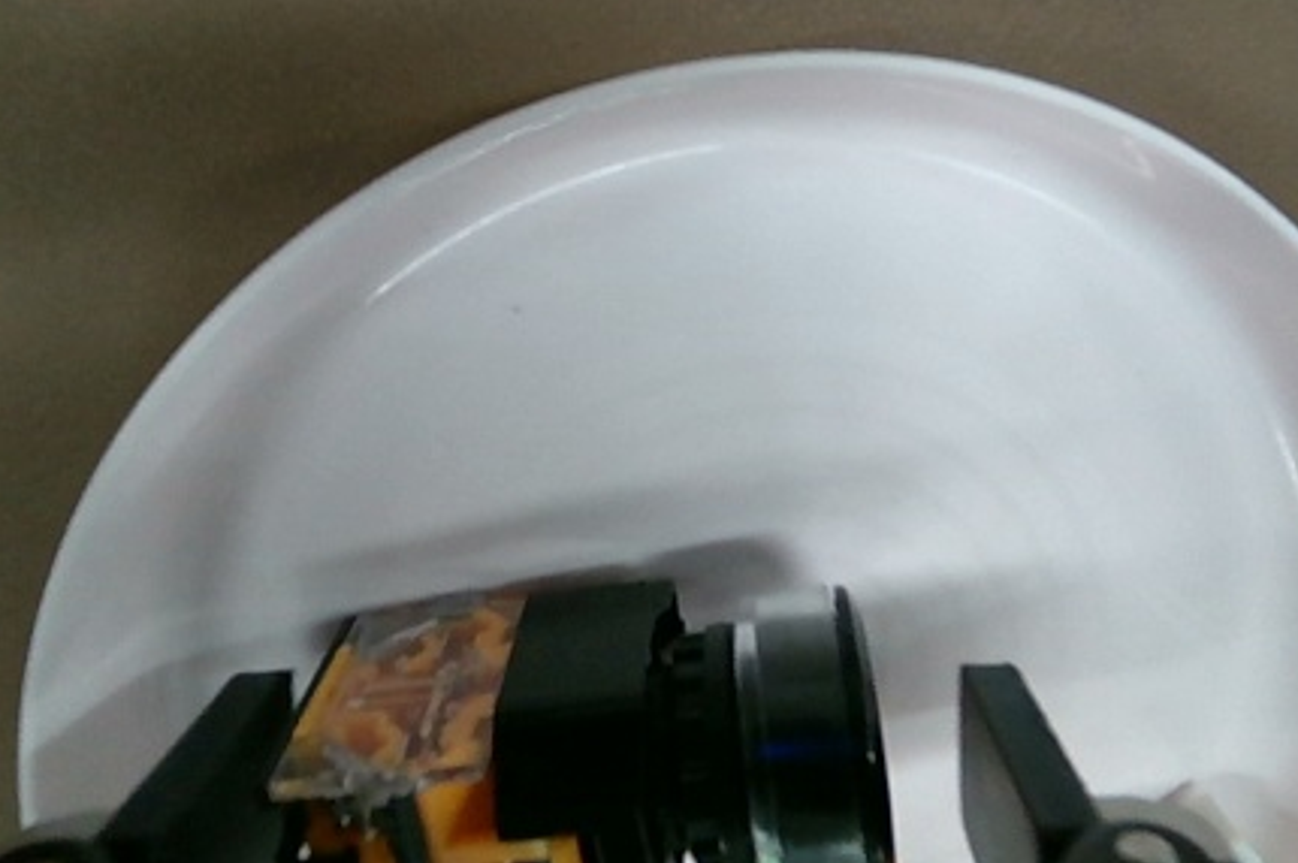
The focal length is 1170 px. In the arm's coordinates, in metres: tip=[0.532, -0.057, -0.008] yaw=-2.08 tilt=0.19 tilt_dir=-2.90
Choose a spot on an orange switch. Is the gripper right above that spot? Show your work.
Orange switch: at (593, 761)
Where the gripper would land: (626, 692)
Offset right in the image ~ -0.006 m
Offset up in the image ~ 0.017 m, after correcting for the viewing angle (in raw pixels, the point is below the landing spot)
Image right, in the arm's axes = (cos(yaw), sin(yaw)) = (cos(-2.08), sin(-2.08)) = (-0.487, -0.873)
Image up, in the arm's axes = (-sin(yaw), cos(yaw)) = (0.873, -0.487)
Move = offset right * image right + offset up * image up = -0.006 * (-0.487, -0.873) + 0.017 * (0.873, -0.487) = (0.018, -0.003) m
Target = tip + move = (0.532, -0.057) + (0.018, -0.003) = (0.550, -0.060) m
Distance to move = sqrt(0.018**2 + (-0.003)**2) = 0.018 m
Lined up (within 0.02 m)? 0.018 < 0.02, so yes
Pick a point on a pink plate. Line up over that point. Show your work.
Pink plate: at (789, 324)
Where the gripper would land: (626, 692)
Offset right in the image ~ 0.022 m
Offset up in the image ~ 0.055 m
Image right, in the arm's axes = (cos(yaw), sin(yaw)) = (cos(-2.08), sin(-2.08)) = (-0.487, -0.873)
Image up, in the arm's axes = (-sin(yaw), cos(yaw)) = (0.873, -0.487)
Move = offset right * image right + offset up * image up = 0.022 * (-0.487, -0.873) + 0.055 * (0.873, -0.487) = (0.037, -0.046) m
Target = tip + move = (0.532, -0.057) + (0.037, -0.046) = (0.569, -0.103) m
Distance to move = sqrt(0.037**2 + (-0.046)**2) = 0.059 m
Lined up to begin with (within 0.02 m)? 0.059 >= 0.02, so no
